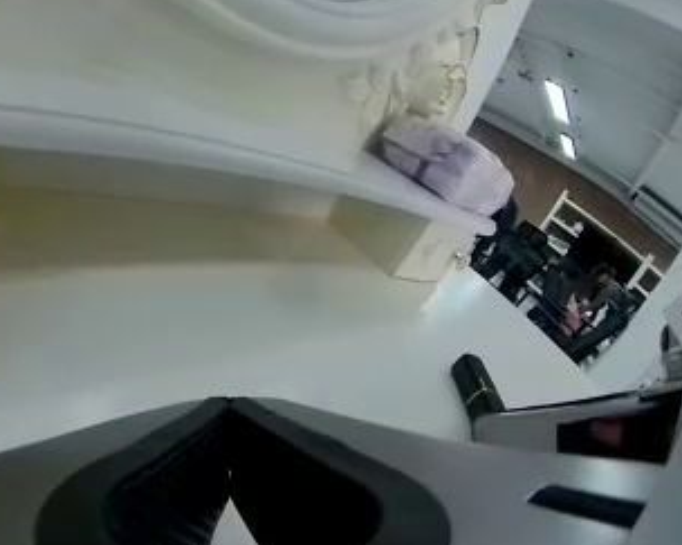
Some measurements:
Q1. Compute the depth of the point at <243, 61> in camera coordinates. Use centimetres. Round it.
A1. Approx. 21cm

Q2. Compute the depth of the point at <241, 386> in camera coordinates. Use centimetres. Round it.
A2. Approx. 15cm

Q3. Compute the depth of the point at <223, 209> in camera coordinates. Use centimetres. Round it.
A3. Approx. 27cm

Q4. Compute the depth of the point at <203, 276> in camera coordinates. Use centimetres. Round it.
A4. Approx. 19cm

